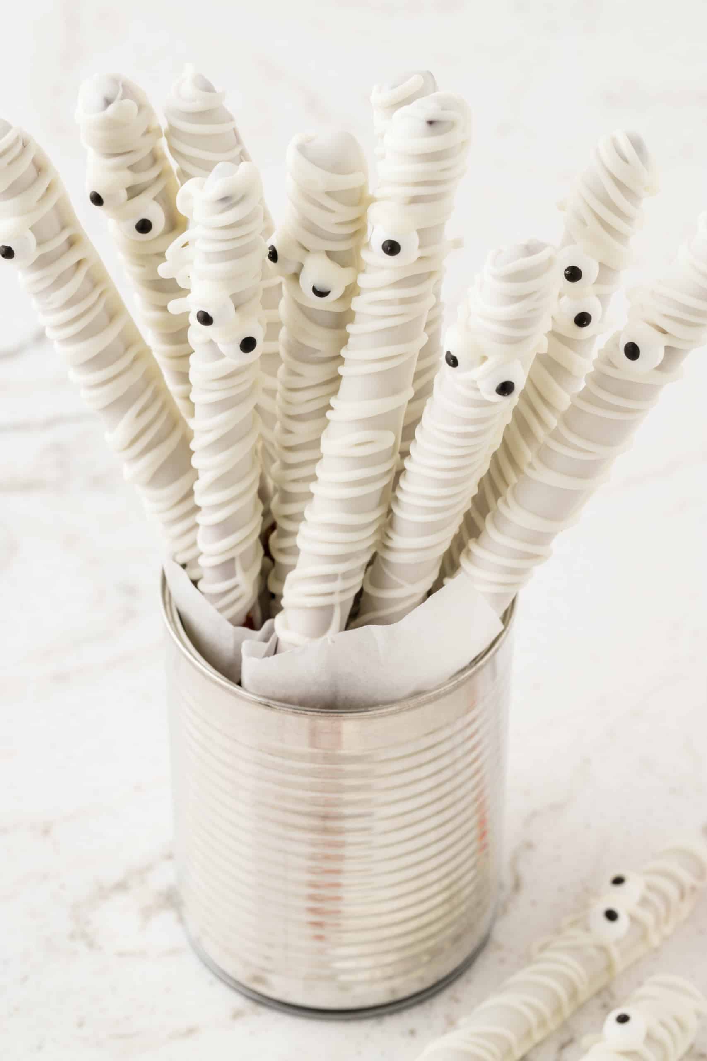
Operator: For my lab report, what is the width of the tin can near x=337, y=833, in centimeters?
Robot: My estimate is 8.3 centimeters.
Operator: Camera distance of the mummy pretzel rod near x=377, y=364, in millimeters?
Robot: 471 millimeters or so.
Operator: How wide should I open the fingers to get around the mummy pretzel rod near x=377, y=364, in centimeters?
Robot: That'd be about 1.5 centimeters.
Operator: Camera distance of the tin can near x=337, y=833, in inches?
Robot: Maybe 20.4 inches.
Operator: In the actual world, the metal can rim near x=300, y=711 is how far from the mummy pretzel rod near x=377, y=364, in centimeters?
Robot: Looks like 8.1 centimeters.
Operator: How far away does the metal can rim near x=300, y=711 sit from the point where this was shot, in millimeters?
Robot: The metal can rim near x=300, y=711 sits about 497 millimeters away.
